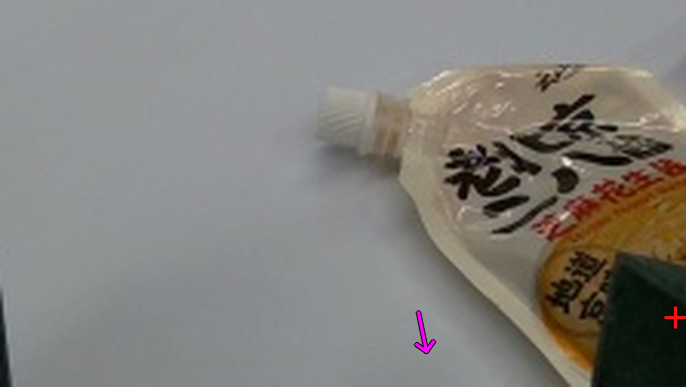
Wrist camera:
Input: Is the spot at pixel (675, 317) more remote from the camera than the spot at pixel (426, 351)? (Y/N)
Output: N
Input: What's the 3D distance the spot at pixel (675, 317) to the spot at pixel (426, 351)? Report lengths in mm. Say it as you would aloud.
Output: Ninety-five millimetres
